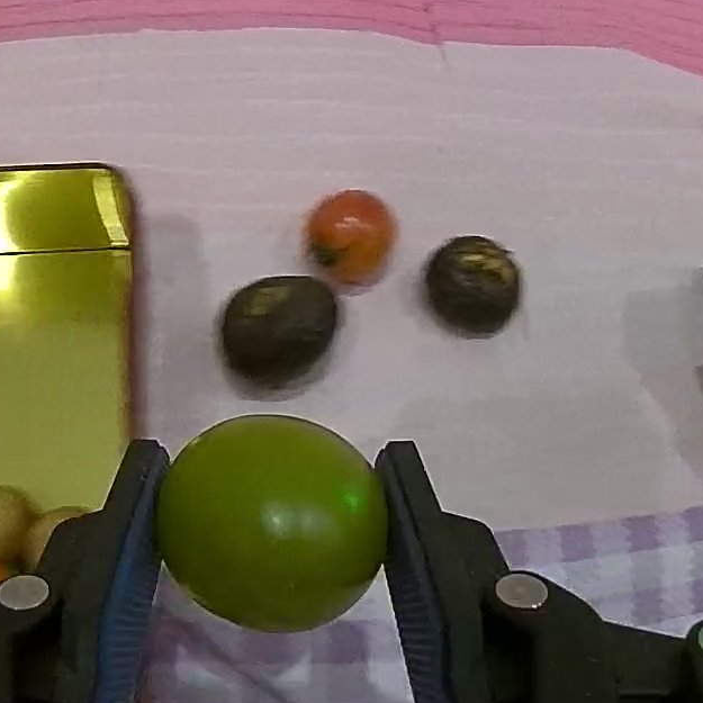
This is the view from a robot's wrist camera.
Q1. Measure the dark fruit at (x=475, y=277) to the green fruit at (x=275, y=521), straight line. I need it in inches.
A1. It's about 6.3 inches.

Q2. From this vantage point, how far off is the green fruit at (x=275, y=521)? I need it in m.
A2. It's roughly 0.093 meters from the lens.

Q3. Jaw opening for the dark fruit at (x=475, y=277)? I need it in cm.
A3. Something like 3.5 centimeters.

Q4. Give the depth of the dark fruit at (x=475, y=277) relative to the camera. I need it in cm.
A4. Roughly 23.4 centimeters.

